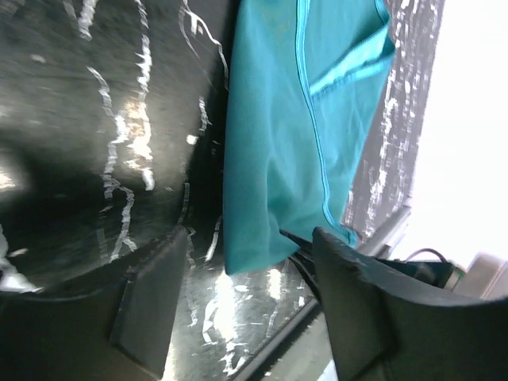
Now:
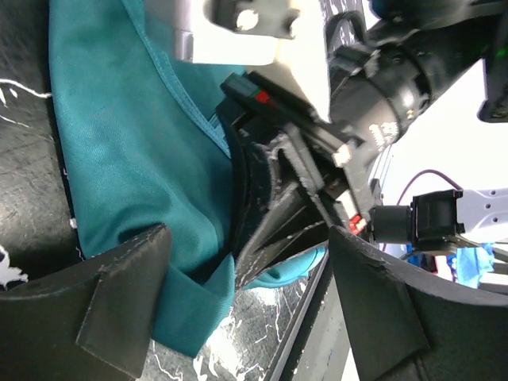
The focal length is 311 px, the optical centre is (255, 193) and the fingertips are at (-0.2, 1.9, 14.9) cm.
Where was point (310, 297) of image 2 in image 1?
[302, 316]
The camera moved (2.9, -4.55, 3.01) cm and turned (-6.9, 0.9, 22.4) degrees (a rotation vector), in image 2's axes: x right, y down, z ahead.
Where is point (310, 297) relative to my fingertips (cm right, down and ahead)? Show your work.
Same point in image 1: (302, 316)
Lens distortion: small
Corrected for the turn = (302, 316) rotated by (6.9, -0.9, -22.4) degrees = (330, 250)
Shift in y = 250 - 297 = -47 px
Pixels from centre = 250 - 193 = 57 px
Depth = (focal length · move down - pixels from centre · move ahead) / shift = (311 · (-4.55) - 57 · 3.01) / (-47) = (-1415.05 - 171.57) / (-47) = -1586.62 / (-47) = 33.8 cm
Right of the camera ≈ 6.1 cm
Down from the camera ≈ 11.4 cm
Offset = (right, down, depth) - fingertips = (6.1, 11.4, 33.8) - (-0.2, 1.9, 14.9) = (6.3, 9.5, 18.9) cm
Would closing now pinch that exact spot? no
